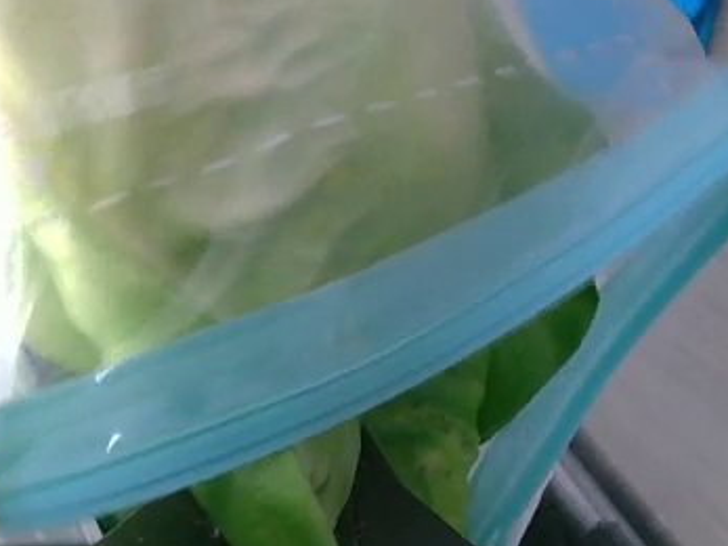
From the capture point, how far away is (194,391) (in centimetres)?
8.5

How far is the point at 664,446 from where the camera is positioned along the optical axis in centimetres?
49.7

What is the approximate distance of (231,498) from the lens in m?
0.085

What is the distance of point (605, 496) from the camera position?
544 mm

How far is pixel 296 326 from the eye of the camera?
89 mm

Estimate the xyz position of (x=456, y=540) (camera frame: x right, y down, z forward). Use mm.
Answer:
(10, 29, 87)

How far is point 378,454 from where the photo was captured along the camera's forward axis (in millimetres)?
115

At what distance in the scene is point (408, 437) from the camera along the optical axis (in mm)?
112

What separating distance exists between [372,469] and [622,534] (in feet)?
1.521

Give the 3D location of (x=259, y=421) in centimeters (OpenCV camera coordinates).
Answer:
(-1.1, 1.6, 8.5)

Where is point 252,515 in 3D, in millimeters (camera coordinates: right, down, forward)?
(-12, 26, 84)

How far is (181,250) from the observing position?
0.286 ft

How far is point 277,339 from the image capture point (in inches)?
3.46
